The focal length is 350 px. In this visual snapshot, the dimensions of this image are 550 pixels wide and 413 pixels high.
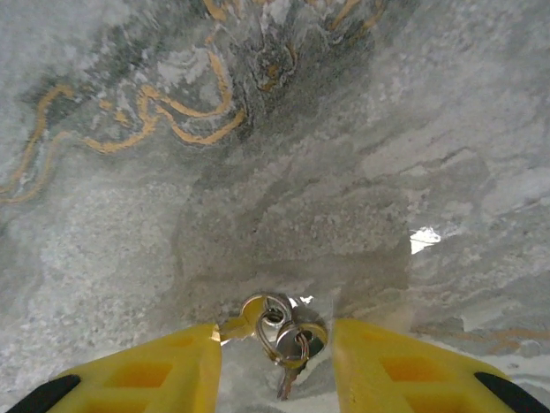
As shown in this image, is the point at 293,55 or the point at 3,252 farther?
the point at 3,252

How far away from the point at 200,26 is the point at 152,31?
0.01m

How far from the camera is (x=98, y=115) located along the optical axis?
7.8 centimetres

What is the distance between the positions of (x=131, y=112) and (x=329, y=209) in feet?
0.17

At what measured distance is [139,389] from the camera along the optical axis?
6.0 centimetres

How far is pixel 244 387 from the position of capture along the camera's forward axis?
0.338 ft

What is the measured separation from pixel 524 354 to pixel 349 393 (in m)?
0.05

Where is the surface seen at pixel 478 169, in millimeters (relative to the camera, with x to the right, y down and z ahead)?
(46, -8, 77)

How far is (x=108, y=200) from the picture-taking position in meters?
0.09

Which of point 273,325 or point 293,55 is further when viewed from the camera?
point 273,325

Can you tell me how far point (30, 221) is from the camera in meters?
0.09

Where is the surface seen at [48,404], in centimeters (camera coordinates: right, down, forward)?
(-3.8, 3.3, 5.7)

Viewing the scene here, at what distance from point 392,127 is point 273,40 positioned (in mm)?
32

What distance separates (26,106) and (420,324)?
112 millimetres

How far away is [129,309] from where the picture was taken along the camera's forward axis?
3.78 inches

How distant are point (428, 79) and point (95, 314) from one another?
0.342 feet

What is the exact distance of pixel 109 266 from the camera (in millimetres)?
92

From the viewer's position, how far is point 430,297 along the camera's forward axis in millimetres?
89

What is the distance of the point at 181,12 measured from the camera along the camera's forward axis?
7.0 centimetres

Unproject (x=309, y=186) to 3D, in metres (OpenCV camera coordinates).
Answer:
(0.008, -0.005, 0.081)
